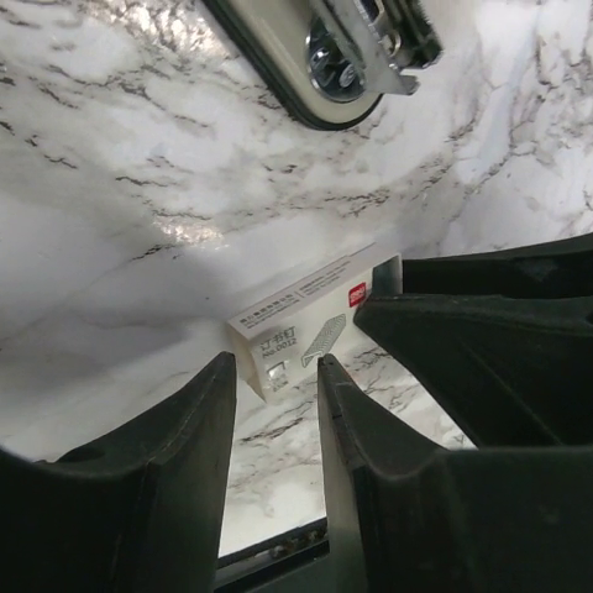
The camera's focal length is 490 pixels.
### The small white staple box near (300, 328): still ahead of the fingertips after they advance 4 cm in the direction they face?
No.

